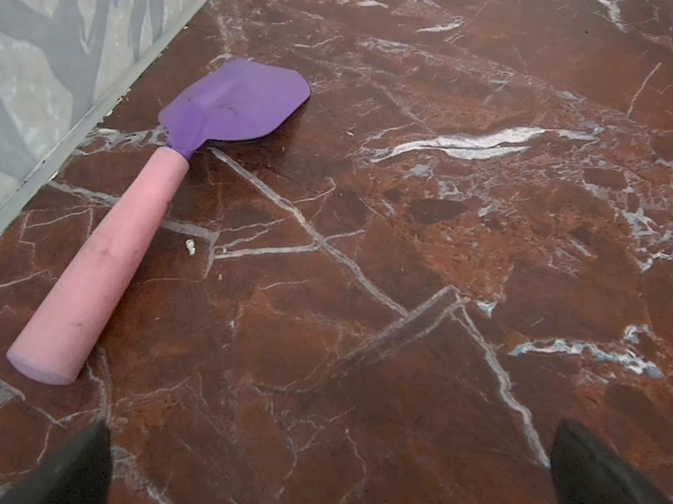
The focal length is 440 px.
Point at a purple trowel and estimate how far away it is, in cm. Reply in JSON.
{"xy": [237, 104], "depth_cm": 24.3}
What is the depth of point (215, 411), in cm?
16.9
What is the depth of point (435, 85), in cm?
27.8
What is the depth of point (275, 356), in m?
0.18
